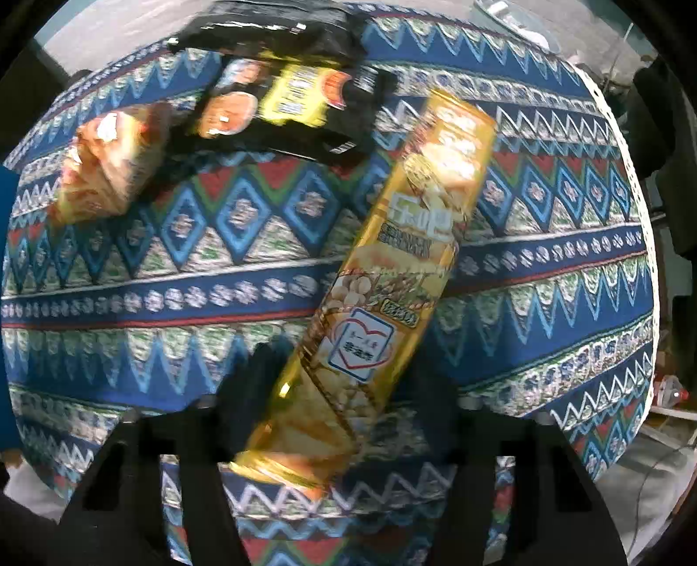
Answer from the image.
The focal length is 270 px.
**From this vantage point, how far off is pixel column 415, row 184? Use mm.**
Roughly 108 mm.

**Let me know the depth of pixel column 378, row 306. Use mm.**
Roughly 100 mm.

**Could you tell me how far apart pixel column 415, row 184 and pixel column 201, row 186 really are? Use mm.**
Roughly 114 mm.

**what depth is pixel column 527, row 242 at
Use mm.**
Roughly 137 mm.

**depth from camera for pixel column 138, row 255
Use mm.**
Roughly 121 mm.

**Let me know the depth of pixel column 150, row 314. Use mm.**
Roughly 118 mm.

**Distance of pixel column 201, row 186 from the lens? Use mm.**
Roughly 129 mm.

